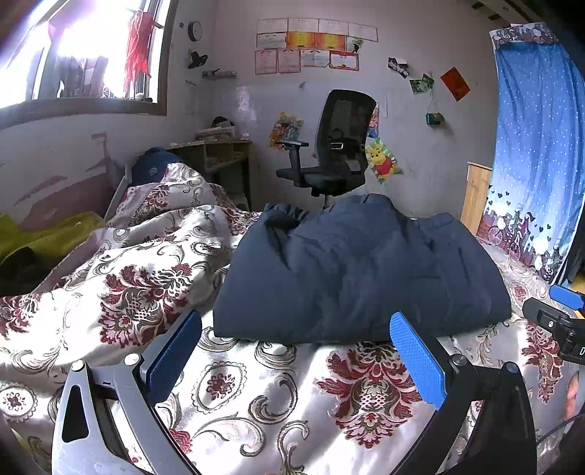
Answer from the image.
| the spot at pixel (226, 217) vs the spot at pixel (157, 235) nearer | The spot at pixel (157, 235). |
| distance from camera to the spot at pixel (365, 219) | 13.7 inches. |
| distance camera to the spot at pixel (354, 357) | 10.2 inches. |
| distance from the spot at pixel (365, 219) to the spot at pixel (354, 357) | 8.4 inches. |
